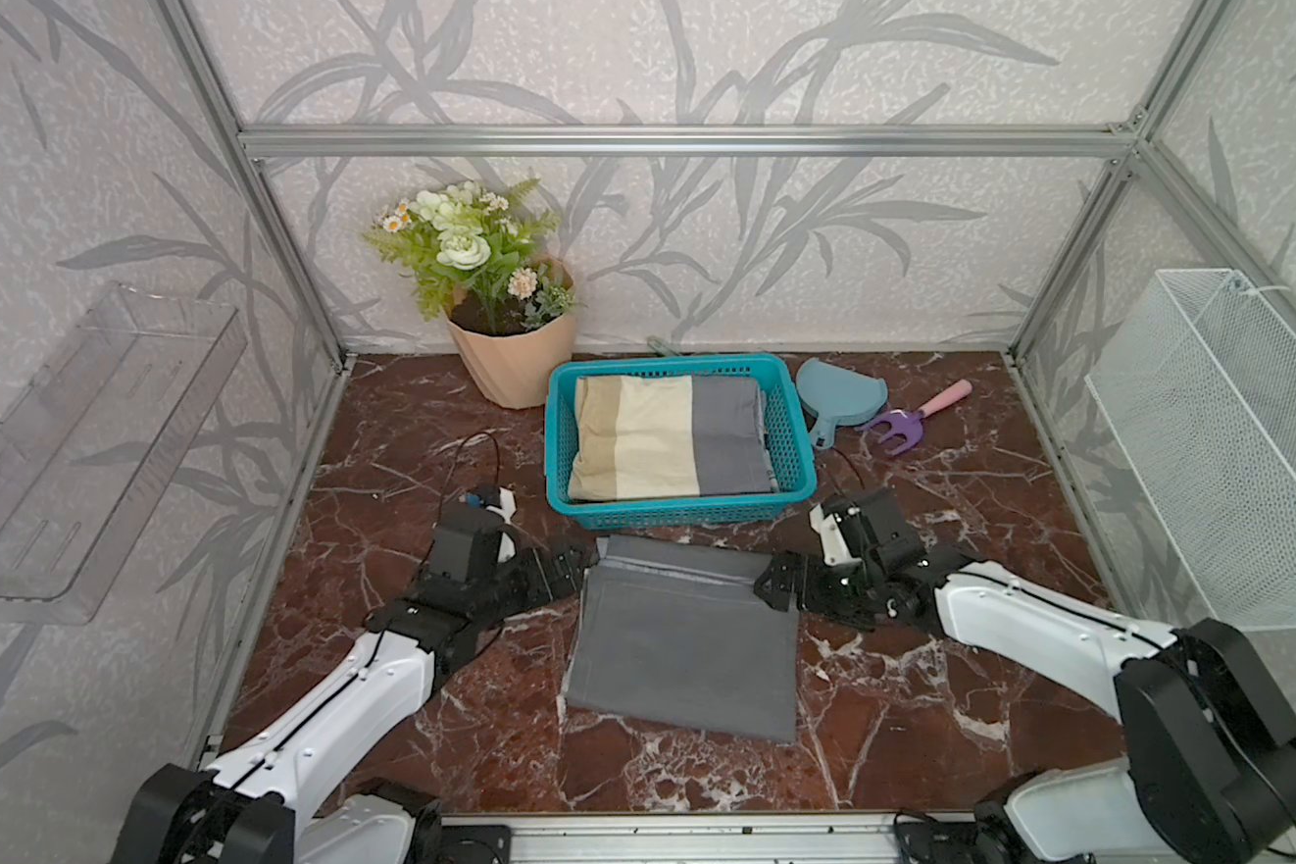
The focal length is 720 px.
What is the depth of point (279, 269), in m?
1.099
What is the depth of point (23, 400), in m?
0.660
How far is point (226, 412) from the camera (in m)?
0.979
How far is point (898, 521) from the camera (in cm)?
71.9
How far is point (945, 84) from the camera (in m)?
0.936
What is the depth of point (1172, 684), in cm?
44.7
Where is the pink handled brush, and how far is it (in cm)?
(960, 389), 116.6 cm
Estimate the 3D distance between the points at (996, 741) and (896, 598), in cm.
32.5
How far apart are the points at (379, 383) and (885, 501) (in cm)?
84.3
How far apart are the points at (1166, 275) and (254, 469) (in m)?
1.185
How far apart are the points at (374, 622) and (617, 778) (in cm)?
36.5
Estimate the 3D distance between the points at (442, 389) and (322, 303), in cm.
24.2
